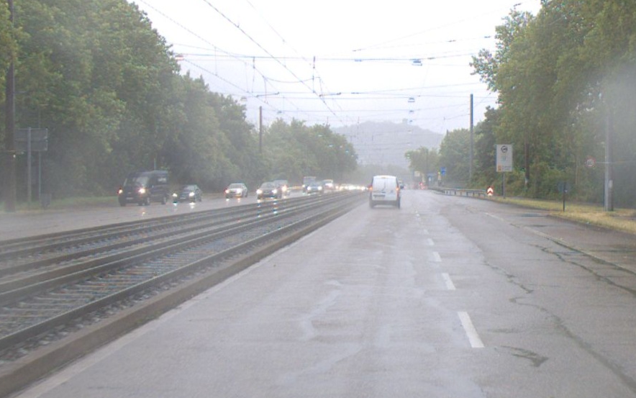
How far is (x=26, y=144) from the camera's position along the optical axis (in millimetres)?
65091

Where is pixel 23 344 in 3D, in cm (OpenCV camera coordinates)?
(-290, 138, 1212)

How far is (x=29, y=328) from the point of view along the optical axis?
14389mm

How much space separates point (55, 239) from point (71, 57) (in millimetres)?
51398

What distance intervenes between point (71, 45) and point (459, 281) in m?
67.7

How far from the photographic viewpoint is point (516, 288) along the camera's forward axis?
16863 millimetres

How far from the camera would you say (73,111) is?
78.6 m

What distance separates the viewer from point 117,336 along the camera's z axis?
11.6 meters

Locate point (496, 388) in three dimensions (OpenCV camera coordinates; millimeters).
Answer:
(1370, 1393, 8890)

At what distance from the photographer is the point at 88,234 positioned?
114ft

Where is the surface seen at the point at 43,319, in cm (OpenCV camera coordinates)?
(-337, 143, 1505)

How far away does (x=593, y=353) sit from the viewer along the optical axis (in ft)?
34.4

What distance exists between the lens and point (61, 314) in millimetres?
15663

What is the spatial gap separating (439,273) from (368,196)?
44993 millimetres

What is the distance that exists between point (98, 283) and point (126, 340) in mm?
8797

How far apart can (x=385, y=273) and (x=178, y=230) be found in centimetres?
2211

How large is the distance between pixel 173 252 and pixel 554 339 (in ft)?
54.7

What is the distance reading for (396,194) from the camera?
6469 cm
